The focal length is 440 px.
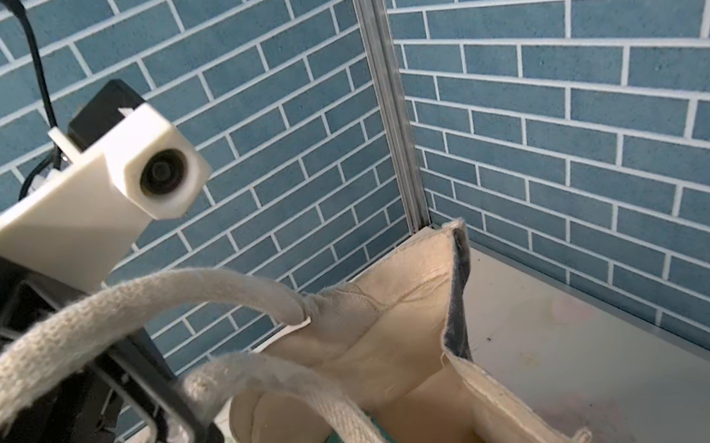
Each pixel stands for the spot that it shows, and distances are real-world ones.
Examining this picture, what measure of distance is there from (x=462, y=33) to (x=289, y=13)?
0.794 ft

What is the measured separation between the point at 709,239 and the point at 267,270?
1.932ft

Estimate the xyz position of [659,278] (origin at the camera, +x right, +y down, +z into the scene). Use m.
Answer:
(0.357, 0.067, 0.529)

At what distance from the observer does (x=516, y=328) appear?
23.24 inches

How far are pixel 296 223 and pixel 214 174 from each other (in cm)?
16.2

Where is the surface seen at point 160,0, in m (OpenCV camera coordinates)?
(-0.240, -0.247, 0.574)

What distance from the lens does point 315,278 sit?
0.815m

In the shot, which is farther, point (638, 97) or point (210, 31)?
point (210, 31)

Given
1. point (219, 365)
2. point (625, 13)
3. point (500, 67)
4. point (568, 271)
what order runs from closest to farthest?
1. point (219, 365)
2. point (625, 13)
3. point (500, 67)
4. point (568, 271)

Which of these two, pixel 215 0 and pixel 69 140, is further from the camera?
pixel 215 0

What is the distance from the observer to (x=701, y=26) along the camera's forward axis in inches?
15.75

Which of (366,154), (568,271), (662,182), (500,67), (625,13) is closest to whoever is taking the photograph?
(625,13)

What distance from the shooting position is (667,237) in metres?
0.500

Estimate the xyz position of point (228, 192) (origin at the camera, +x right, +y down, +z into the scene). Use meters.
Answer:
(-0.195, -0.037, 0.681)

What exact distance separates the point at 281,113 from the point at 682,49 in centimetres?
48.3

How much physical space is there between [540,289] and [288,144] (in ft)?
1.416

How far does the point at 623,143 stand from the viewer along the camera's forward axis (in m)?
0.496

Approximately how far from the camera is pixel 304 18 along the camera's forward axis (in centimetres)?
68.4

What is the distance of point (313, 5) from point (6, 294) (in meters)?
0.634

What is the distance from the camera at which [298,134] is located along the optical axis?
0.722 meters

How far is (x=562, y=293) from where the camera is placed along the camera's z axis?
0.622 meters

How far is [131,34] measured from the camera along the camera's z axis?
0.565m

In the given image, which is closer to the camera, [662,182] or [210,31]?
[662,182]
